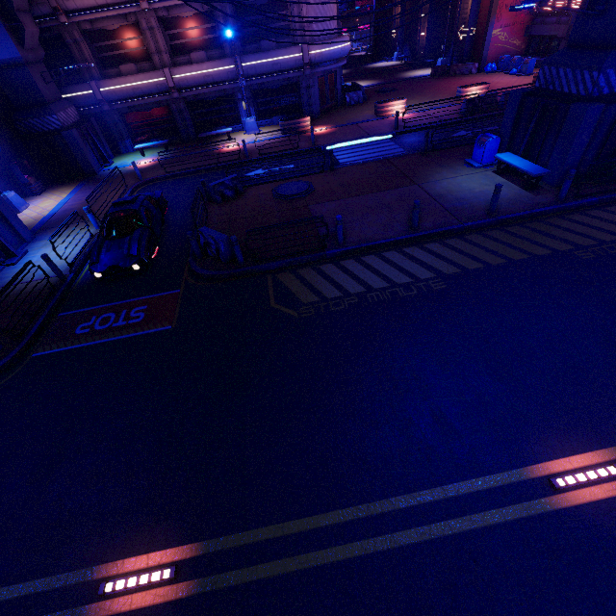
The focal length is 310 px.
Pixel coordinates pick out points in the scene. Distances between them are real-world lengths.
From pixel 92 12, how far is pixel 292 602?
30.1 meters

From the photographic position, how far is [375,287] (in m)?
9.37

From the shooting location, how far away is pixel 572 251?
9422 mm

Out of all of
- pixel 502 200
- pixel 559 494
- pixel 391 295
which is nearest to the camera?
pixel 559 494

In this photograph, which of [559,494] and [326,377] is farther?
[326,377]

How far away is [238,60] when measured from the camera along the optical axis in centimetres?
2147

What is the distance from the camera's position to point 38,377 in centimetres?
841

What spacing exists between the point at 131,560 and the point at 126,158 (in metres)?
26.5

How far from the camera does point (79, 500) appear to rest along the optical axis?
19.5 ft

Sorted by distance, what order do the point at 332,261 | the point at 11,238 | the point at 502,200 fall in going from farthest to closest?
the point at 11,238 → the point at 502,200 → the point at 332,261

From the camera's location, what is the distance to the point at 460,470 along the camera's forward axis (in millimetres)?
5496

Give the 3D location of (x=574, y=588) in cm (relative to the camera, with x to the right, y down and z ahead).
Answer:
(368, 388, 426)

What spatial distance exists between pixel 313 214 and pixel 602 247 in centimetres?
968

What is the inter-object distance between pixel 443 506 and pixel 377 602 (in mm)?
1704

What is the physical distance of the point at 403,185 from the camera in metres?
13.9

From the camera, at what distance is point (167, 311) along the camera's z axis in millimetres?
9789

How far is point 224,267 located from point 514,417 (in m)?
9.22

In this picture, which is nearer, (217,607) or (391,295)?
(217,607)

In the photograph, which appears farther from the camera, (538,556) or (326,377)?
(326,377)

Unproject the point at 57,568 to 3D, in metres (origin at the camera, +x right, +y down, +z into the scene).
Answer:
(-4.22, 4.39, 5.19)

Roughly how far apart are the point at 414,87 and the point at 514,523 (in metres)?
35.3

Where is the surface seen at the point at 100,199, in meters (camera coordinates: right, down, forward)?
(-11.83, -6.17, 17.56)

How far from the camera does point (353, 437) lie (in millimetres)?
6156
